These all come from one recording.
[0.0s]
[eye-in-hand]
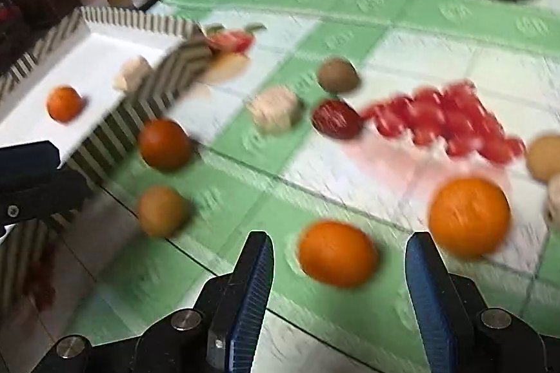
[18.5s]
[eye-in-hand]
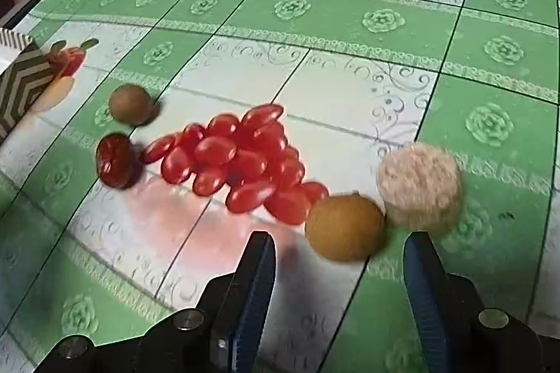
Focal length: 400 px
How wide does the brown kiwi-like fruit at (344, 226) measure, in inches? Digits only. 1.1
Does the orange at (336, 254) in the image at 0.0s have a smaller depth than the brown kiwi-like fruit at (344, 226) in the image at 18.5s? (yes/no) No.
